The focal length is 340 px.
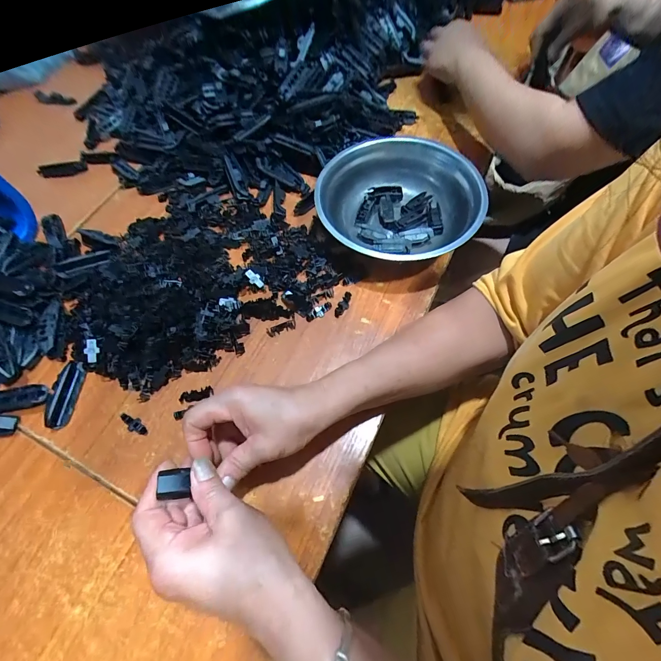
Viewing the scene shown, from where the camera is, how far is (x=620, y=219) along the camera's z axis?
0.225 metres

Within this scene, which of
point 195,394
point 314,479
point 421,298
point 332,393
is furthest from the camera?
point 421,298

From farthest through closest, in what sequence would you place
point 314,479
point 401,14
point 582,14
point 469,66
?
1. point 401,14
2. point 582,14
3. point 469,66
4. point 314,479

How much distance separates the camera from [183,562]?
21.2 centimetres

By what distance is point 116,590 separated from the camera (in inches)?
11.77

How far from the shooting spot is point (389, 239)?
439 mm

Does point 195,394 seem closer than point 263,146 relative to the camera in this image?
Yes

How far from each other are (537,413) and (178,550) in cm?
25.6

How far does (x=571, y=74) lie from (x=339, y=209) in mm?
789

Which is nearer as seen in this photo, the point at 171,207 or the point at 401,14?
the point at 171,207

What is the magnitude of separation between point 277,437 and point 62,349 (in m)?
0.310

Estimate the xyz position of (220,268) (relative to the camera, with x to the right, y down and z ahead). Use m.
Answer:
(-0.145, -0.082, 0.443)

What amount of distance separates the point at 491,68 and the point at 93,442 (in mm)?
687

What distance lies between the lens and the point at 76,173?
1.829 ft

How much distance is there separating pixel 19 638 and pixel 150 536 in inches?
7.93

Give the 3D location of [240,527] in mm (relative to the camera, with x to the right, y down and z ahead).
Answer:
(-61, 133, 227)

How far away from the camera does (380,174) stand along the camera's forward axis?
0.482 m

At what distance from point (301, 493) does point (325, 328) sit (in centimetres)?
17.9

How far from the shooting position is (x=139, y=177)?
1.738 feet

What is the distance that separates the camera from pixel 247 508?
241 millimetres

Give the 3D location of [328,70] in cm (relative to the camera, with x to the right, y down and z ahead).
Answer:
(-0.3, -39.7, 51.4)

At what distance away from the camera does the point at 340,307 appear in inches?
16.06

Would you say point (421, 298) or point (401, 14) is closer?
point (421, 298)
